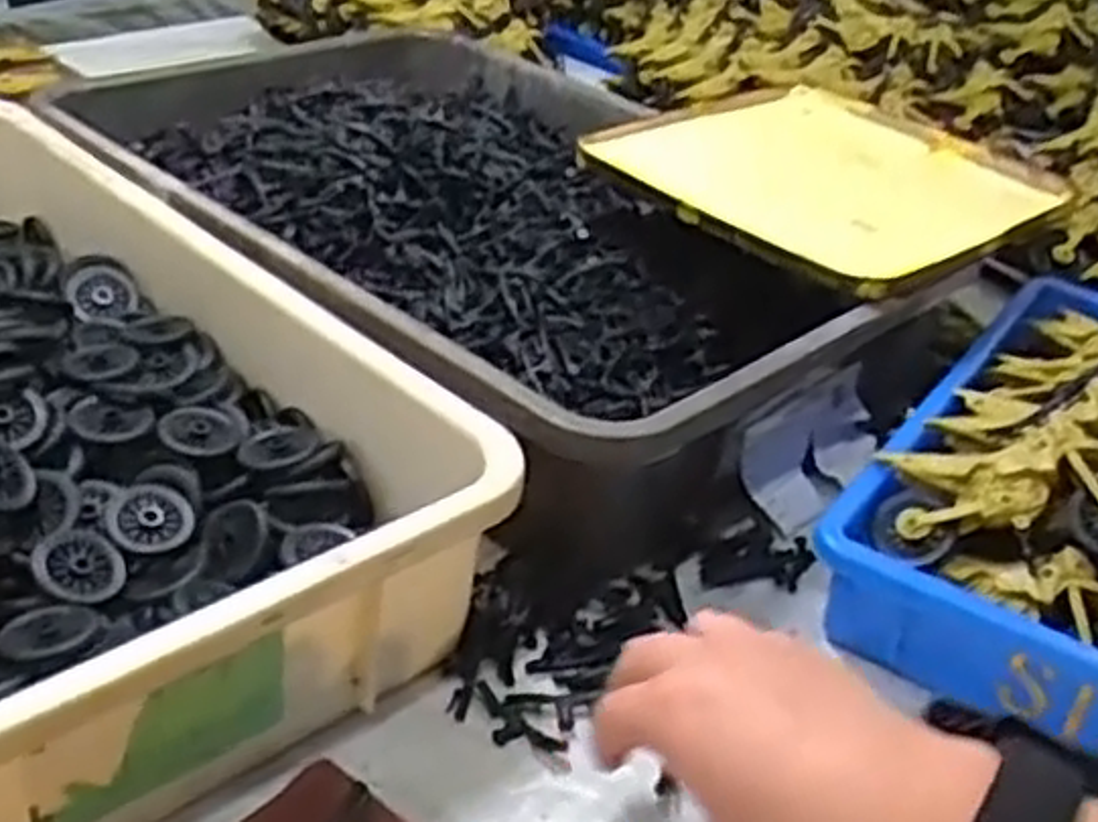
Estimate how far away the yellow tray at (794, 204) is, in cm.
78.1
